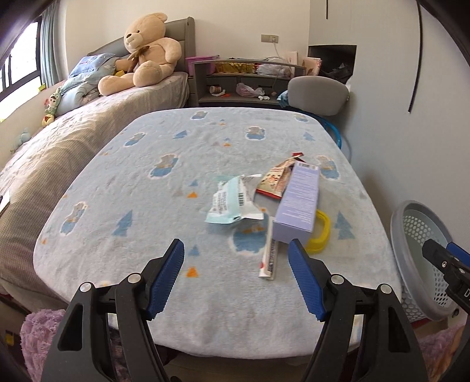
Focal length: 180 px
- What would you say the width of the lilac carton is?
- Roughly 1.7 inches.
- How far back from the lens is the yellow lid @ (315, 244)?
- Roughly 8.2 inches.
